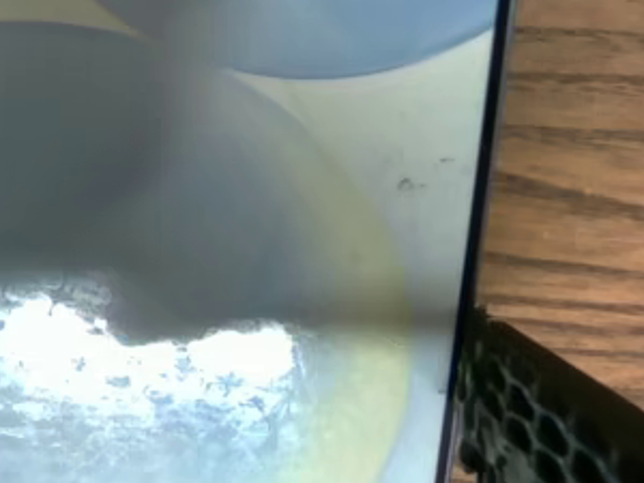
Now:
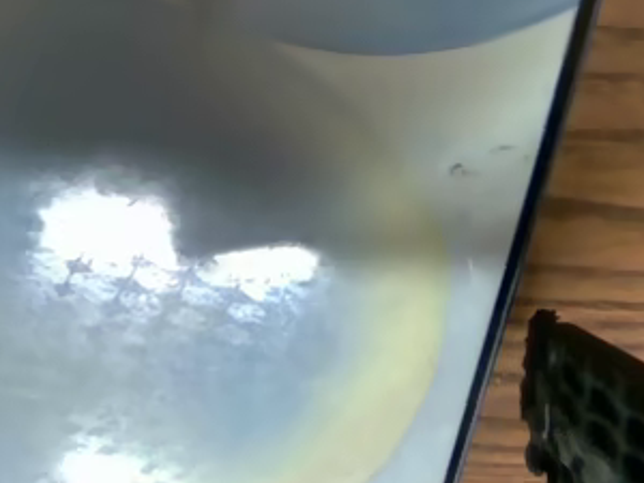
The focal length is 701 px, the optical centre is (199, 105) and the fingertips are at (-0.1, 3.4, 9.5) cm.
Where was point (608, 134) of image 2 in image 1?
[634, 134]
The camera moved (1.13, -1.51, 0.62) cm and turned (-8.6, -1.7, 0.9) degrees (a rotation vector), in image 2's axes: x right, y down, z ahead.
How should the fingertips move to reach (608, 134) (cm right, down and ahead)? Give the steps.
Match in image 1: (634, 134)
Lens distortion: small
With the camera's turn undone = (634, 134) rotated by (8.6, 1.7, -0.9) degrees = (666, 21)
Parallax in y = 21 - 134 = -113 px
Pixels from centre = 21 - 105 = -84 px
Depth = (focal length * move down - pixels from centre * move ahead) / parallax = (701 * (-1.51) - (-84) * 0.62) / (-113) = (-1058.51 - (-52.08)) / (-113) = -1006.43 / (-113) = 8.9 cm
Right of the camera = (x - centre x) * depth / focal length = (608 - 199) * 8.9 / 701 = 5.2 cm
Down from the camera = (y - centre y) * depth / focal length = (134 - 105) * 8.9 / 701 = 0.4 cm
From the fingertips = (right, down, depth) - fingertips = (5.2, 0.4, 8.9) - (-0.1, 3.4, 9.5) = (5.3, -3.0, -0.6) cm
Between the fingers? no
